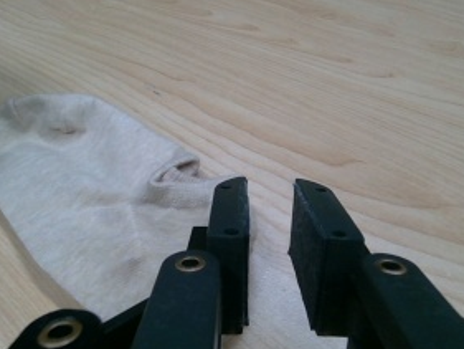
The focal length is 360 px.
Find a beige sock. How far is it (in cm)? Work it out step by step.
Location: (98, 191)
Edges: (30, 252), (136, 121)
Size in the image = √((136 − 30)² + (252 − 121)²) = 169 px
Actual size ≈ 8.6 cm
Distance from the camera = focal length × actual size ÷ size in the image = 360 × 8.6 ÷ 169 = 18.3 cm
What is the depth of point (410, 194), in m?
0.186
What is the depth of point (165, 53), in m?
0.275
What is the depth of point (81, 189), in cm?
17.6
